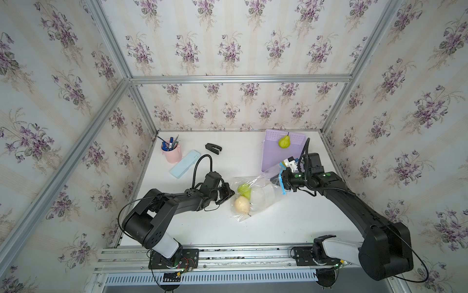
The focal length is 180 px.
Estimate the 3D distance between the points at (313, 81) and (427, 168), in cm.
63.6
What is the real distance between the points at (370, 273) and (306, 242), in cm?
37.7
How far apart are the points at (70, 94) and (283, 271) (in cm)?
104.8
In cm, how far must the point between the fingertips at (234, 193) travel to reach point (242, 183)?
6.5
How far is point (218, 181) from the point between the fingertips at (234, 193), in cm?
19.6
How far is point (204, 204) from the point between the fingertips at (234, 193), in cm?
24.6
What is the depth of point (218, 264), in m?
0.736
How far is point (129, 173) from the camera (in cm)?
98.0
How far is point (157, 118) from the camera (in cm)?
117.5
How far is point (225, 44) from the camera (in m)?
0.868
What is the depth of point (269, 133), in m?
1.141
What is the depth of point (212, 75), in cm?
98.0
